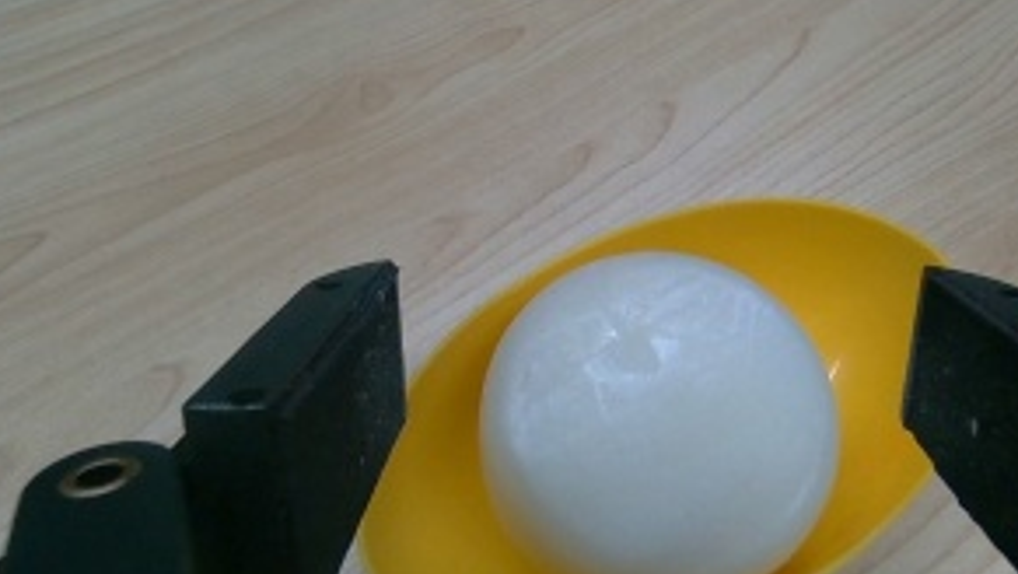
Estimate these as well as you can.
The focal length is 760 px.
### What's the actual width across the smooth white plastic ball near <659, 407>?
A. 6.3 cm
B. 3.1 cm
A

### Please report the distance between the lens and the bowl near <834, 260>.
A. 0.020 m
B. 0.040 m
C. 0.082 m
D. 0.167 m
D

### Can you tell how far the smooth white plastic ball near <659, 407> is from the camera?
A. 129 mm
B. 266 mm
A

